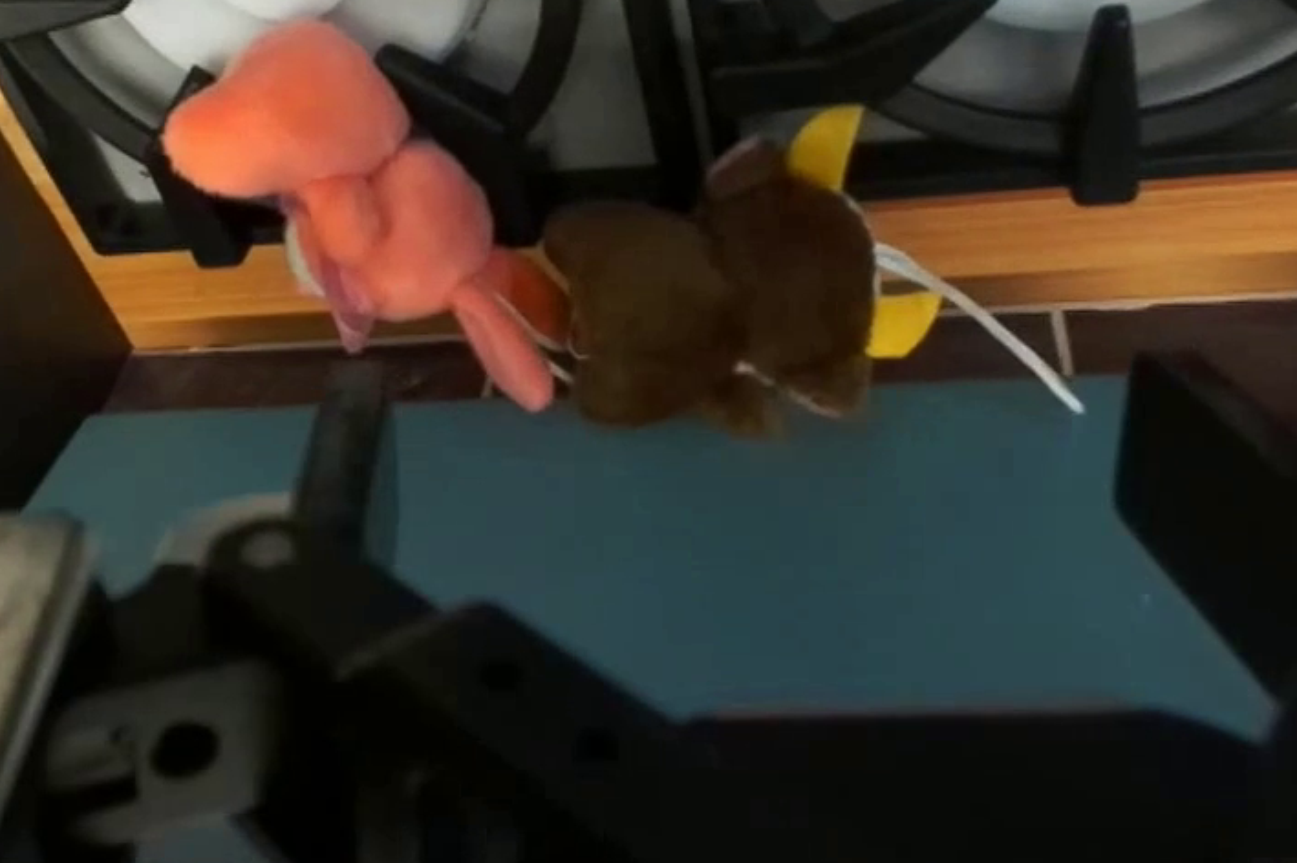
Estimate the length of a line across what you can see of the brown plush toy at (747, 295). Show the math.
Real size ~ 5.8 cm
Endpoints: (575, 359), (872, 250)
Apparent size = sqrt((872 - 575)**2 + (359 - 250)**2) = 316 px
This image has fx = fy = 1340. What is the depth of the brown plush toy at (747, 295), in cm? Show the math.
Depth = focal length * real size / apparent size = 1340 * 5.8 / 316 = 24.6 cm
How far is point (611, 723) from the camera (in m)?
0.09
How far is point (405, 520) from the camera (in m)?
0.27
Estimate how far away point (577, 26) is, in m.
0.24
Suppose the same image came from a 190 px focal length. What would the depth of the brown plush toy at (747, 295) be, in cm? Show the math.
Depth = focal length * real size / apparent size = 190 * 5.8 / 316 = 3.5 cm
